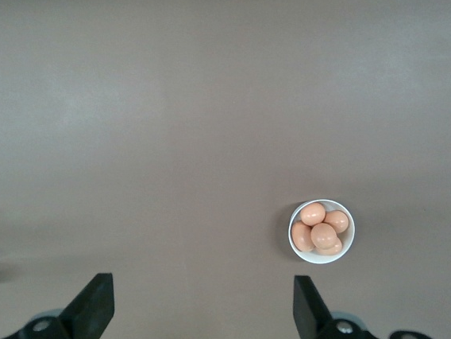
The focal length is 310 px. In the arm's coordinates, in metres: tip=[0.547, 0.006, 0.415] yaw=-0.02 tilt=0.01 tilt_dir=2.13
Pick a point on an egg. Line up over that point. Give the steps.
Egg: at (314, 212)
Going straight down, the gripper lands at: (220, 178)
Error right in the image ≈ 0.163 m
Error up in the image ≈ -0.057 m
Image right, in the arm's axes = (cos(yaw), sin(yaw)) = (cos(-0.02), sin(-0.02)) = (1.000, -0.020)
Image up, in the arm's axes = (-sin(yaw), cos(yaw)) = (0.020, 1.000)
Move = error right × image right + error up × image up = 0.163 × (1.000, -0.020) + (-0.057) × (0.020, 1.000) = (0.162, -0.060) m
Goal = tip + move = (0.547, 0.006) + (0.162, -0.060) = (0.709, -0.054) m
Length of the move = √(0.162² + (-0.060)²) = 0.173 m
Lined up already (within 0.02 m)? 0.173 ≥ 0.02, so no
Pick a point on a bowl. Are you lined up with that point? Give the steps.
Bowl: at (312, 256)
Going straight down, the gripper lands at: (220, 178)
Error right in the image ≈ 0.164 m
Error up in the image ≈ -0.139 m
Image right, in the arm's axes = (cos(yaw), sin(yaw)) = (cos(-0.02), sin(-0.02)) = (1.000, -0.020)
Image up, in the arm's axes = (-sin(yaw), cos(yaw)) = (0.020, 1.000)
Move = error right × image right + error up × image up = 0.164 × (1.000, -0.020) + (-0.139) × (0.020, 1.000) = (0.161, -0.142) m
Goal = tip + move = (0.547, 0.006) + (0.161, -0.142) = (0.708, -0.136) m
Length of the move = √(0.161² + (-0.142)²) = 0.215 m
Lined up (within 0.02 m)? 0.215 ≥ 0.02, so no
